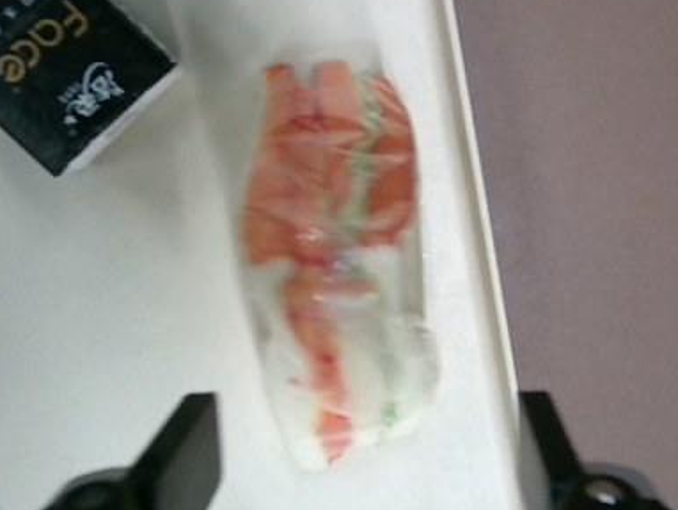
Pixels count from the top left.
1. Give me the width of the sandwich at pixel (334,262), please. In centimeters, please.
6.2 cm
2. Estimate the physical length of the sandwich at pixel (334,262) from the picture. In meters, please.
0.143 m
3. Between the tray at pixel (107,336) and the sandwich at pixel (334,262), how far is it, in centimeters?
9.5 cm
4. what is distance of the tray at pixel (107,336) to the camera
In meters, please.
0.252 m
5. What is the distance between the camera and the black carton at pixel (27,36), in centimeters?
21.0 cm
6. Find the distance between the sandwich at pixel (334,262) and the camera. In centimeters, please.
22.8 cm
